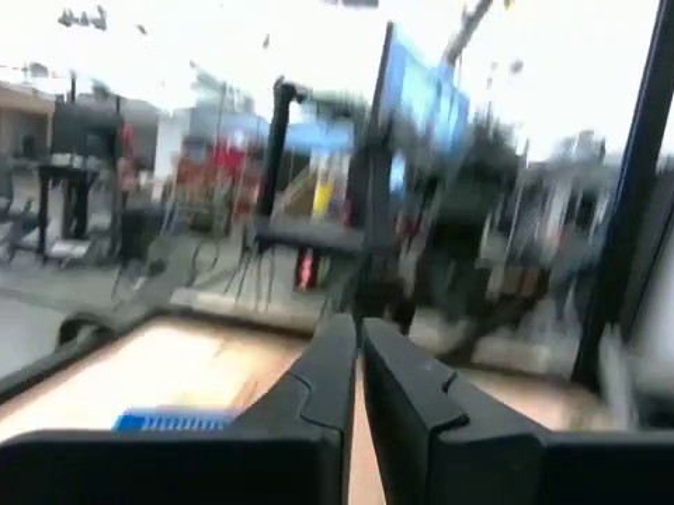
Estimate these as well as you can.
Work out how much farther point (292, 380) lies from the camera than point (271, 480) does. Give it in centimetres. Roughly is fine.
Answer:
4 centimeters
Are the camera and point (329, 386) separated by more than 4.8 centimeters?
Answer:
Yes
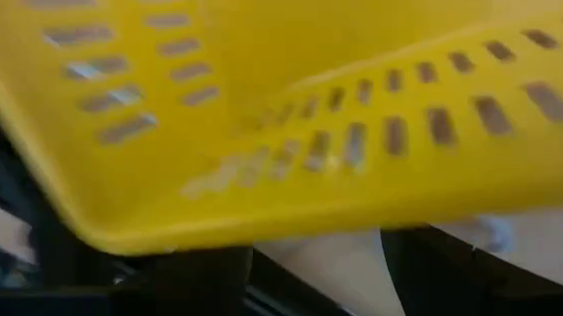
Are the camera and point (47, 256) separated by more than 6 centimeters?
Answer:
Yes
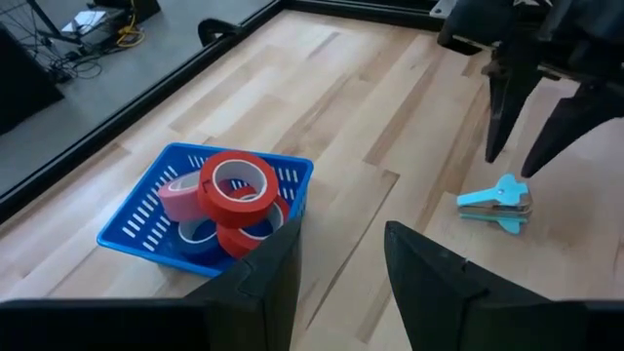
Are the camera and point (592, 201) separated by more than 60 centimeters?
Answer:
No
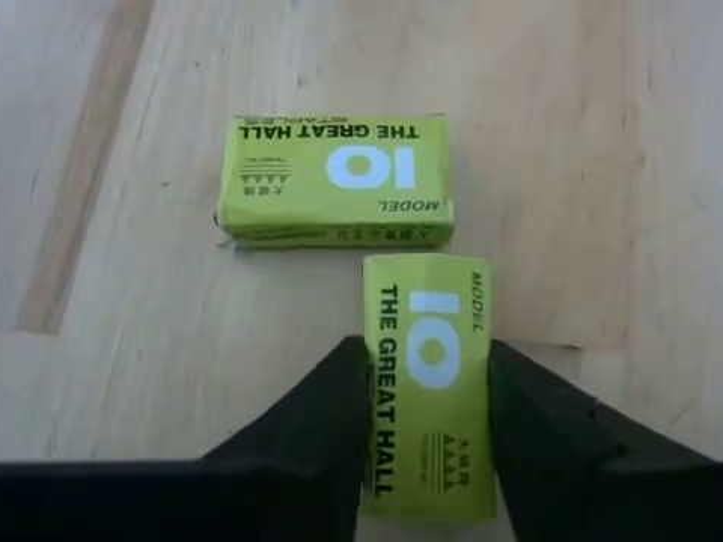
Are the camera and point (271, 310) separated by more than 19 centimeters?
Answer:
No
